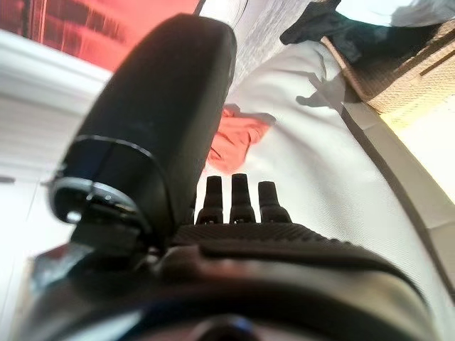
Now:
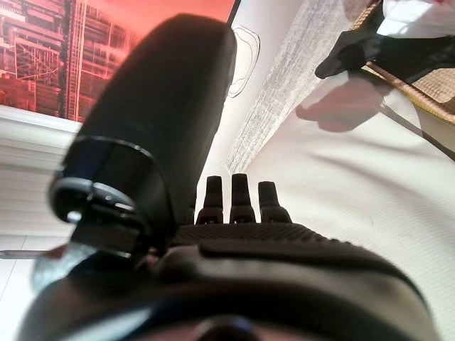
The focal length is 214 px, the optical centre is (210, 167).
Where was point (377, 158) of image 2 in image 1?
[293, 121]
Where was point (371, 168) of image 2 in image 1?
[286, 127]
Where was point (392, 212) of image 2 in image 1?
[286, 160]
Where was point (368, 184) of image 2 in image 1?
[279, 139]
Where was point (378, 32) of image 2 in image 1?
[336, 9]
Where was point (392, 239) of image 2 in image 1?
[279, 178]
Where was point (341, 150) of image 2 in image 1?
[271, 111]
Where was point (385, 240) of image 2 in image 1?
[276, 178]
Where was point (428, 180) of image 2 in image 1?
[320, 141]
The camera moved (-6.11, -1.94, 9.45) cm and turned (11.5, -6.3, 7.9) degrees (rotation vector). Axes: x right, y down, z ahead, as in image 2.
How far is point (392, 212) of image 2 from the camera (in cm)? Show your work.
In image 1: (286, 160)
Lens distortion: small
With the camera's turn undone = (286, 160) rotated by (-11.5, 6.3, -7.9) degrees = (316, 191)
Parallax in x = 316 - 392 = -76 px
Pixels from centre = 316 - 210 = 106 px
Depth = (focal length * move right - pixels from centre * move ahead) / parallax = (214 * (-6.11) - 106 * 9.45) / (-76) = (-1307.54 - 1001.7) / (-76) = -2309.24 / (-76) = 30.4 cm
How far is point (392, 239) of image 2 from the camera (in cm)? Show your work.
In image 1: (279, 178)
Lens distortion: small
With the camera's turn undone = (279, 178) rotated by (-11.5, 6.3, -7.9) degrees = (312, 211)
Parallax in x = 312 - 392 = -80 px
Pixels from centre = 312 - 210 = 102 px
Depth = (focal length * move right - pixels from centre * move ahead) / parallax = (214 * (-6.11) - 102 * 9.45) / (-80) = (-1307.54 - 963.9) / (-80) = -2271.44 / (-80) = 28.4 cm
